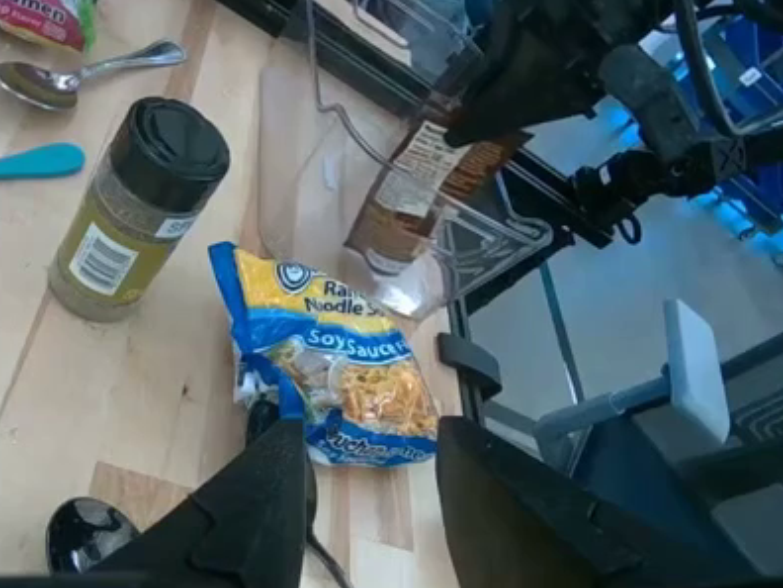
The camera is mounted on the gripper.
Is the snack bag near (321, 345) farther left than the robot hand?
yep

Is 100mm forward too short, in the sense that the gripper's fingertips would stop short of the snack bag near (321, 345)?
yep

